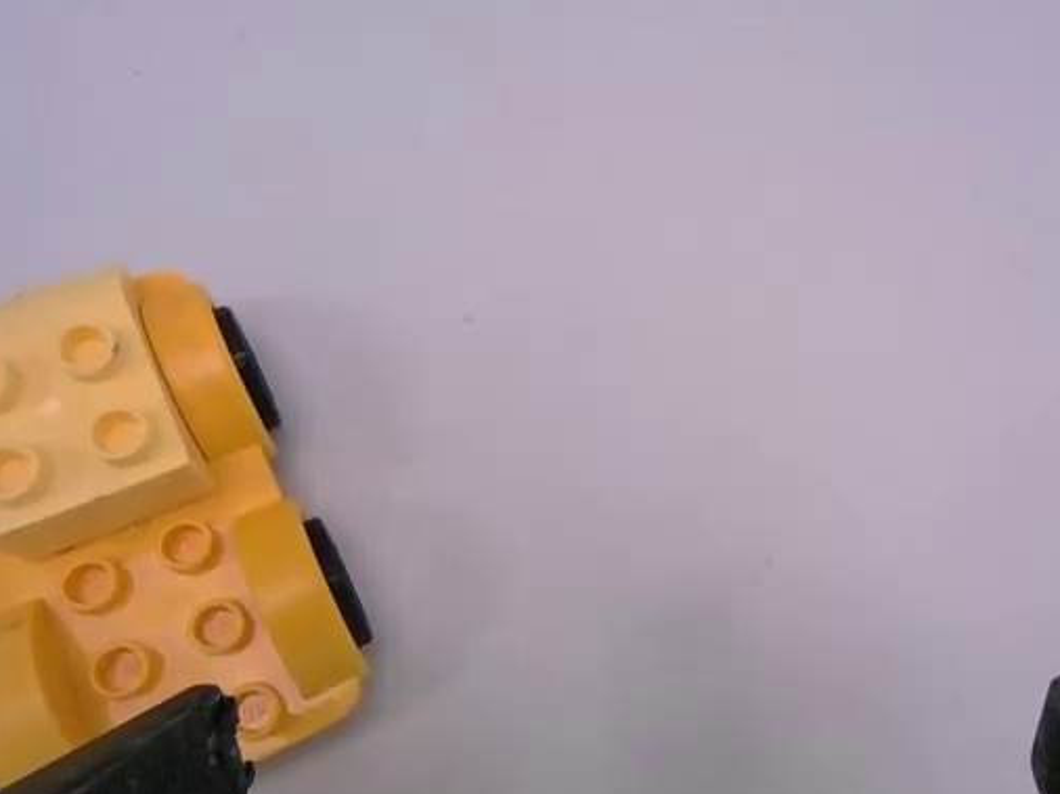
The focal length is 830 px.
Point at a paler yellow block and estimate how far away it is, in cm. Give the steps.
Position in the image: (76, 409)
Edge pixels: (21, 295), (101, 535)
Span in pixels = √((101 - 21)² + (535 - 295)²) = 253 px
Real span ≈ 4.3 cm
Depth = focal length × real span / span in pixels = 830 × 4.3 / 253 = 14.1 cm
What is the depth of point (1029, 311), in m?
0.235
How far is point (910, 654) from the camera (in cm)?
19.4
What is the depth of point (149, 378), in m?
0.137
